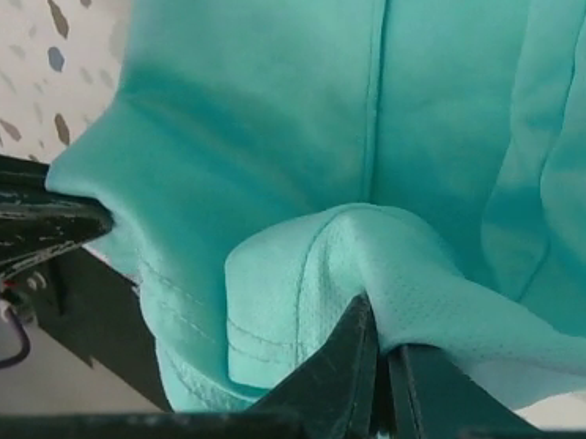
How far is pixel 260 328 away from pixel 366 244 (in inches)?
1.81

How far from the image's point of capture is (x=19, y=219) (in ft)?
0.567

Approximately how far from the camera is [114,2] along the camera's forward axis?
0.286 m

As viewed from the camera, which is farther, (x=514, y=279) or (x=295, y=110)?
(x=295, y=110)

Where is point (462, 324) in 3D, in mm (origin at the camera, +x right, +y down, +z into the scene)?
(31, 19, 111)

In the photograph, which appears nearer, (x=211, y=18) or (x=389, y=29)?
(x=389, y=29)

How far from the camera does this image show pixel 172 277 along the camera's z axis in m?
0.178

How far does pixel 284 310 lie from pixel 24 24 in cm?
26.2

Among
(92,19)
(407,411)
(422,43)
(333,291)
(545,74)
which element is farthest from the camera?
(92,19)

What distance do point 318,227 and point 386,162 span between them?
81mm

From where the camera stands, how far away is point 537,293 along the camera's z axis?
18.7 centimetres

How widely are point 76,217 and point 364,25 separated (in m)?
0.104

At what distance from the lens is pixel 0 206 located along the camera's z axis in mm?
166

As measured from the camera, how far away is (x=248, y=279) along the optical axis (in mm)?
162

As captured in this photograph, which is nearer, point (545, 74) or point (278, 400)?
point (278, 400)

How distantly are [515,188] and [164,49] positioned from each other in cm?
14.4

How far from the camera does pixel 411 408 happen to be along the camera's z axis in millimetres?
79

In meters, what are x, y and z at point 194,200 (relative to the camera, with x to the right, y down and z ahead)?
(-0.030, -0.006, 0.203)

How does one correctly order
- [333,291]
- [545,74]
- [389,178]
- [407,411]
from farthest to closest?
1. [389,178]
2. [545,74]
3. [333,291]
4. [407,411]

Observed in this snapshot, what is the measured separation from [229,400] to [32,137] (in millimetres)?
287

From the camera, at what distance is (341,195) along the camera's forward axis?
0.233 meters

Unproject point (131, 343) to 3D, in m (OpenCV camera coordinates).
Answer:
(-0.109, 0.085, 0.443)

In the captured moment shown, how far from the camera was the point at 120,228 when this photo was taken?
188 millimetres
